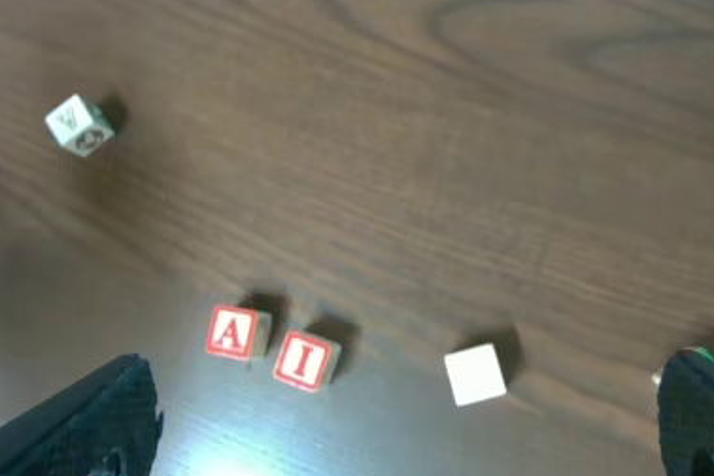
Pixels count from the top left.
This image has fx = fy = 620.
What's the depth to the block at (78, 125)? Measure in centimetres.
roughly 45.2 centimetres
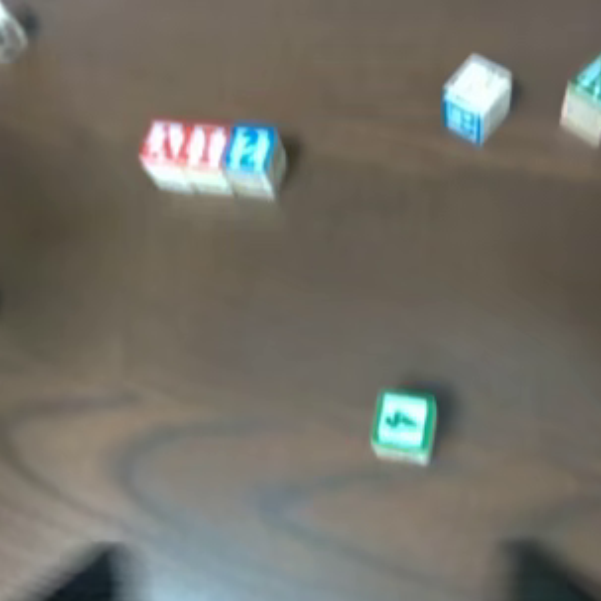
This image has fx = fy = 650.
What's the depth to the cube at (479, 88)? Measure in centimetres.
roughly 38.5 centimetres
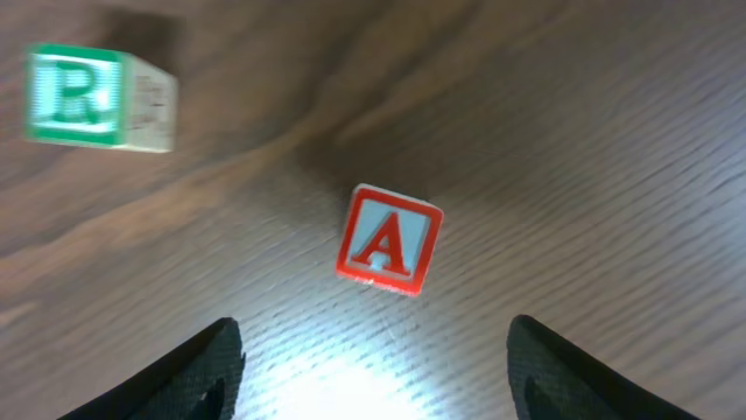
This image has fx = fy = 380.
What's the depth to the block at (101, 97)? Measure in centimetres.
roughly 11.8 centimetres
